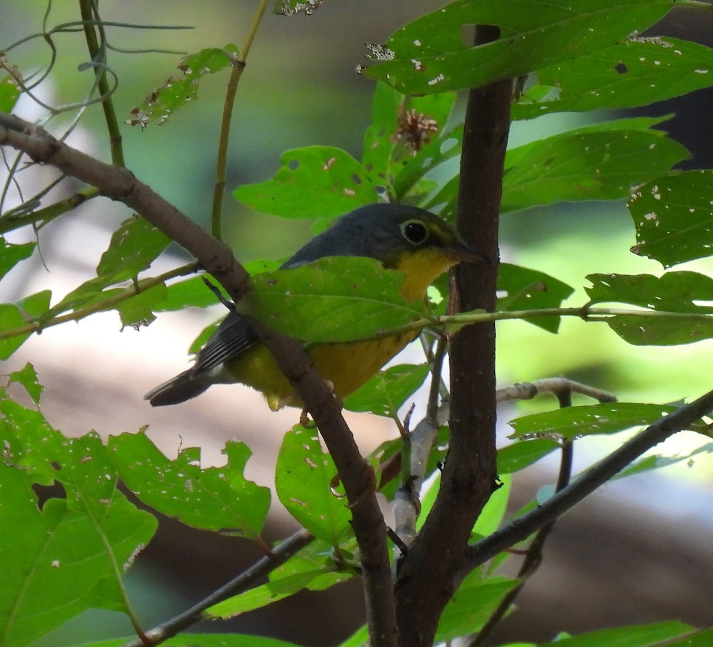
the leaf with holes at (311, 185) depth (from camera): 40.3cm
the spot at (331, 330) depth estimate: 28.3cm
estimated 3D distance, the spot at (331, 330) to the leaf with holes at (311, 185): 12.9cm
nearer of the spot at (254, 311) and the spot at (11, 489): the spot at (254, 311)
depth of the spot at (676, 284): 29.4cm
